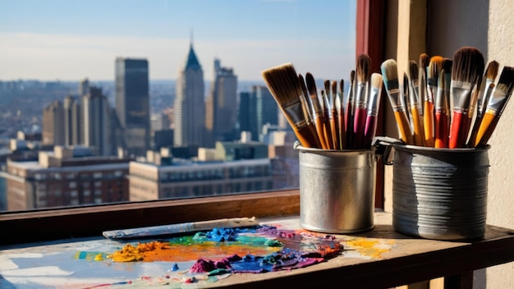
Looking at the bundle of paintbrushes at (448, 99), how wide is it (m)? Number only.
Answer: 0.146
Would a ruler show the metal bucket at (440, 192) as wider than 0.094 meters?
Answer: yes
